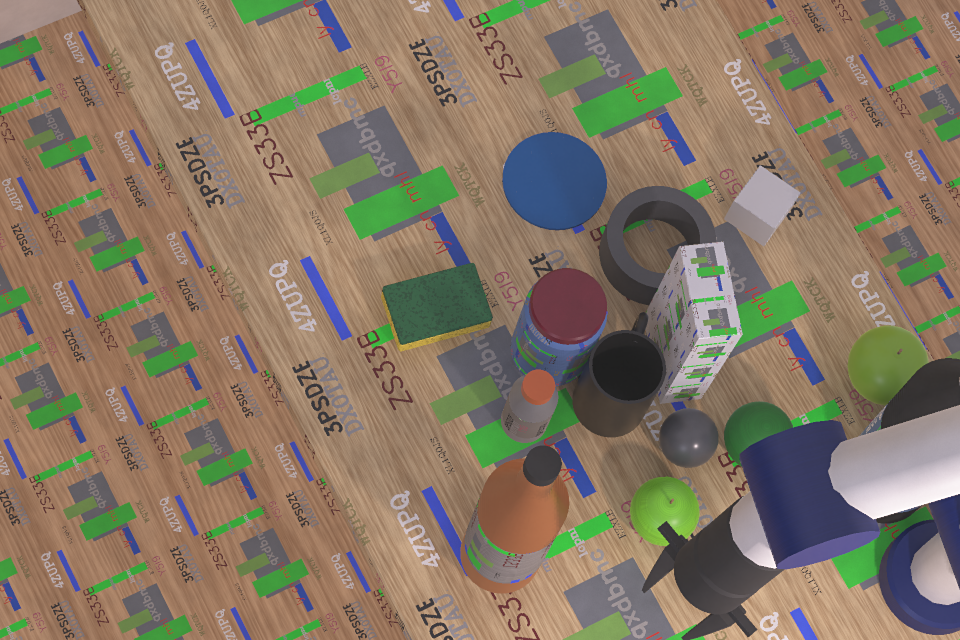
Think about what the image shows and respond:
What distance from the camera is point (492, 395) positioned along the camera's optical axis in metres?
2.211

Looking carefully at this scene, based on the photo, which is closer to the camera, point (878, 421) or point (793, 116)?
point (878, 421)

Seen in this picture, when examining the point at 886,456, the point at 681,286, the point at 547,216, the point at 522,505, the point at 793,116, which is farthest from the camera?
the point at 793,116

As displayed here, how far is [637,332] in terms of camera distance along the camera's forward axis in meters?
2.136

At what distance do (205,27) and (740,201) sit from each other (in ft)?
1.844

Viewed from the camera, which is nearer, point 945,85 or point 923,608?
point 923,608

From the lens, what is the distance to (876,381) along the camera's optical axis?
2.196 m

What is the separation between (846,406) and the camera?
2246 millimetres

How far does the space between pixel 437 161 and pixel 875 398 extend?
1.601ft

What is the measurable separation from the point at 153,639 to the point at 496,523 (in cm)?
115.4

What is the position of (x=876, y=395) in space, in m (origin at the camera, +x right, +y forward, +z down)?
(0.380, 2.206, 0.072)

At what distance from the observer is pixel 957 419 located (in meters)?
1.647

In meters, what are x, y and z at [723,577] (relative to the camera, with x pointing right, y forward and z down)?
(0.188, 1.780, 0.199)

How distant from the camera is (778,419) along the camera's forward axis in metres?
2.166

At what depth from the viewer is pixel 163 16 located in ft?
7.578

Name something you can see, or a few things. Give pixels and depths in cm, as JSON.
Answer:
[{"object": "mug", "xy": [621, 378], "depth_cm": 222.7}, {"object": "sponge", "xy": [436, 306], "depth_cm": 220.8}]

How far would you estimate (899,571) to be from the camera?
215.8 centimetres

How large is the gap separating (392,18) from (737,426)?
55.0 centimetres
